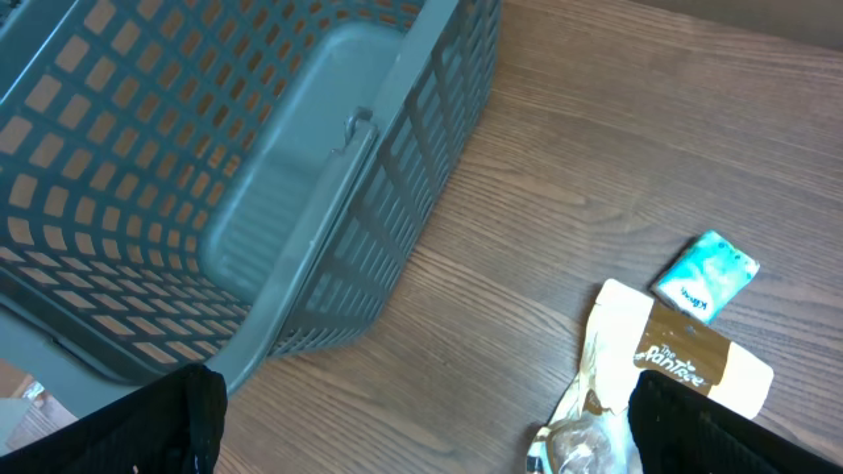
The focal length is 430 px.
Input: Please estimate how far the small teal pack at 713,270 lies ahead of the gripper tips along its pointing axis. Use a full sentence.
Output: Along where the gripper points, the separation between its tips and the small teal pack at 713,270 is 25.6 cm.
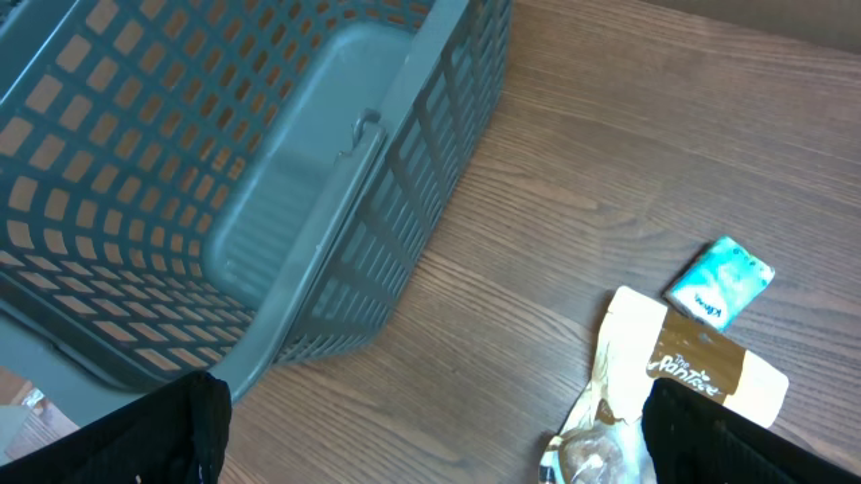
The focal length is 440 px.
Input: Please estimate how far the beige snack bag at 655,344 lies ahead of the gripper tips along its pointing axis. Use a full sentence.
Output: Along where the gripper points, the separation between its tips and the beige snack bag at 655,344 is 21.5 cm.
